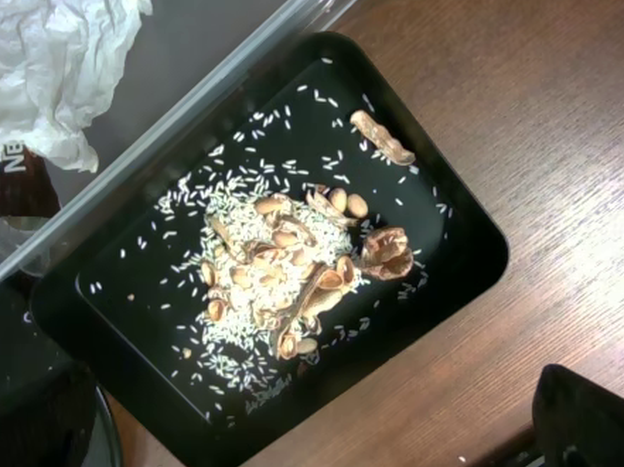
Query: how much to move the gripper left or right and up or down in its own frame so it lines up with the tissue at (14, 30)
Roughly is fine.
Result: Shift 16 centimetres to the left and 6 centimetres up.
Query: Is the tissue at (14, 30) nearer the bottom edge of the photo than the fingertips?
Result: No.
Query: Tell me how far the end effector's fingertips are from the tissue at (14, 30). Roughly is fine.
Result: I'd put it at 25 centimetres.
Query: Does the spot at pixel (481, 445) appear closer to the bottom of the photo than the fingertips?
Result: Yes.
